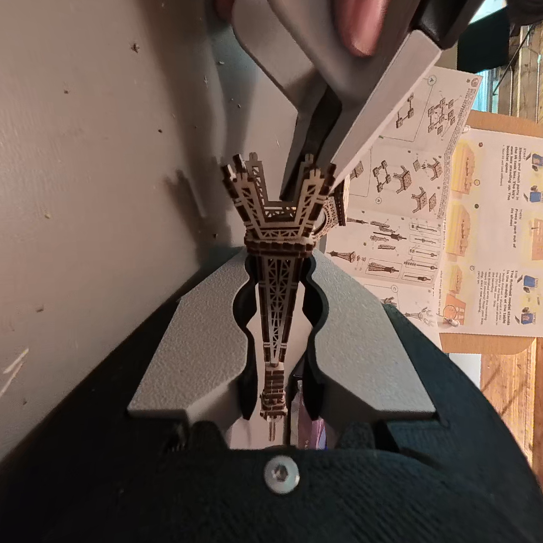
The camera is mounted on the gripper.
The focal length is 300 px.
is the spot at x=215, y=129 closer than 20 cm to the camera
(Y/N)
Y.
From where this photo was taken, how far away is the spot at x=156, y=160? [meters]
Estimated at 0.091 m.
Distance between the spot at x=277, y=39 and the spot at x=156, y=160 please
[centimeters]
~7.3 cm
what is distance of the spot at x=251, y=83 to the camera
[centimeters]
Roughly 15.0 cm.
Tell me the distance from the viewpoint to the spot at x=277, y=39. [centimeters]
That's 11.6 cm.
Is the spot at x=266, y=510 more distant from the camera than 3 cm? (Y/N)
Y.
